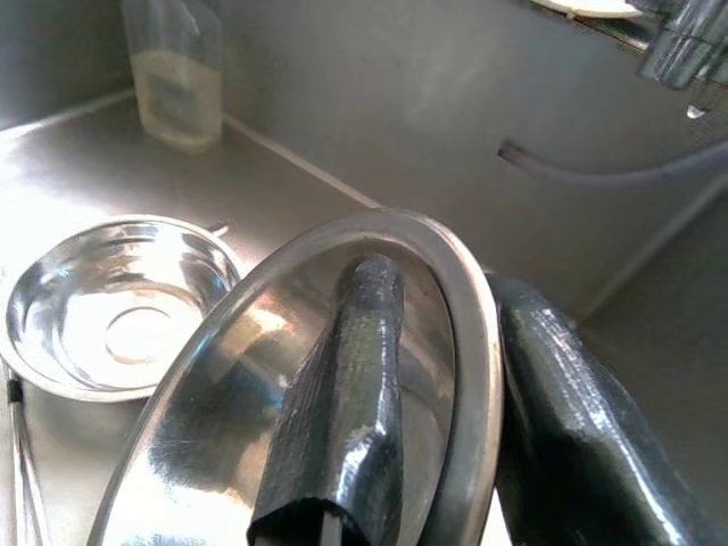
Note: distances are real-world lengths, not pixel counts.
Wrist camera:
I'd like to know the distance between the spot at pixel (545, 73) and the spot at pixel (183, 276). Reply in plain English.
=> As the crow flies, the spot at pixel (545, 73) to the spot at pixel (183, 276) is 29.1 cm.
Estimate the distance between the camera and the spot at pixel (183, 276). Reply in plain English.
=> Measured from the camera, the spot at pixel (183, 276) is 31.8 cm away.
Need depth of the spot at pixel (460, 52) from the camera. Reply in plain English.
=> The spot at pixel (460, 52) sits 34.2 cm from the camera.
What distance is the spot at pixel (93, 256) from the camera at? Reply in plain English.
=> The image puts the spot at pixel (93, 256) at a depth of 30.8 cm.
